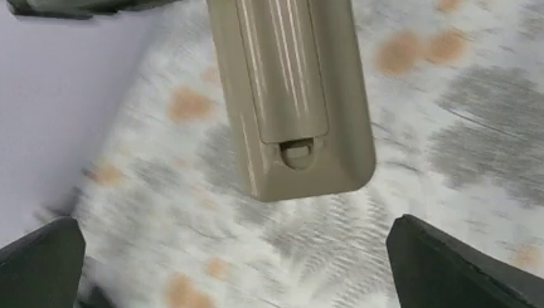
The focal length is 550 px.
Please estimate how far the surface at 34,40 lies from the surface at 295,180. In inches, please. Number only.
25.4

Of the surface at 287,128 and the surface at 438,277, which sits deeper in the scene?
surface at 287,128

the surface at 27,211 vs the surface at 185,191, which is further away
surface at 27,211

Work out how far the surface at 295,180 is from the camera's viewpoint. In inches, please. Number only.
7.5

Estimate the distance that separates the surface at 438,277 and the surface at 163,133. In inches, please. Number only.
21.6

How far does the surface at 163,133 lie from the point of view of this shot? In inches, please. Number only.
25.0

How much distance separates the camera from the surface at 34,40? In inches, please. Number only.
28.3

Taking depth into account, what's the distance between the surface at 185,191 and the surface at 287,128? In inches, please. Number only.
15.8

